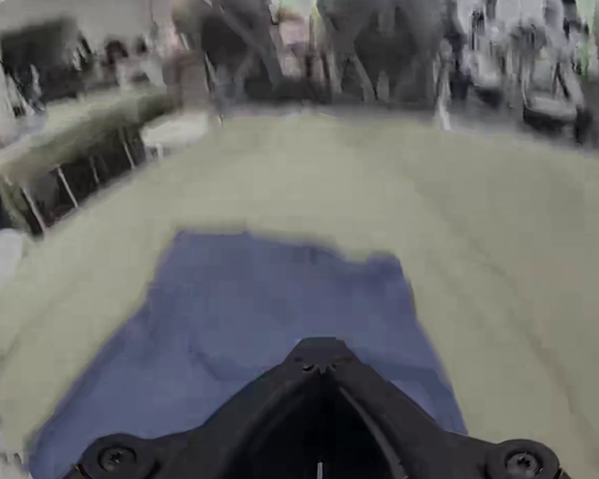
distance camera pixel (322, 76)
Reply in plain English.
Pixel (322, 76) has a depth from the camera of 1.269 meters.

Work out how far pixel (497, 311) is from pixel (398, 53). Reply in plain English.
The straight-line distance between pixel (497, 311) and pixel (398, 53) is 1.028 meters.

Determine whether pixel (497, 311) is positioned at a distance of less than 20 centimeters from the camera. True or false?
false

